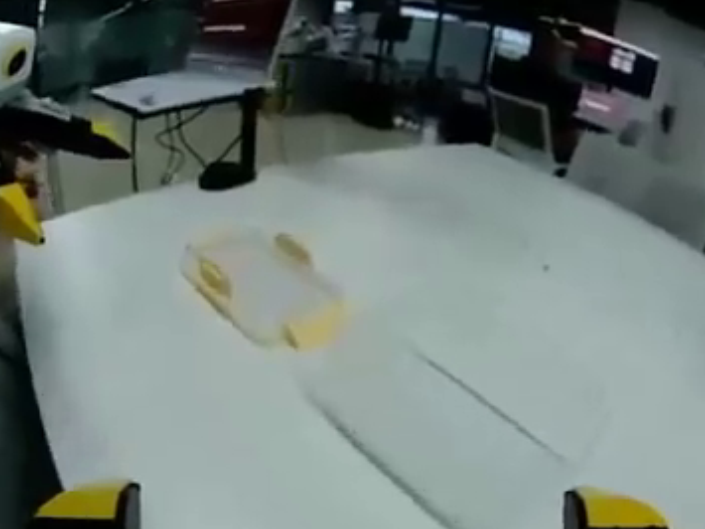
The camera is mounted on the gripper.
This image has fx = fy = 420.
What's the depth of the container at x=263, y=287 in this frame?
The camera is separated from the container at x=263, y=287 by 412 mm.

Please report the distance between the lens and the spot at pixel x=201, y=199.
The spot at pixel x=201, y=199 has a depth from the camera of 598 mm.

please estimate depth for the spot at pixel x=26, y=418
The range from the camera to the spot at pixel x=26, y=418 is 242 mm.

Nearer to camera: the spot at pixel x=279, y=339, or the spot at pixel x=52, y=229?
The nearer to the camera, of the spot at pixel x=279, y=339 and the spot at pixel x=52, y=229, is the spot at pixel x=279, y=339.

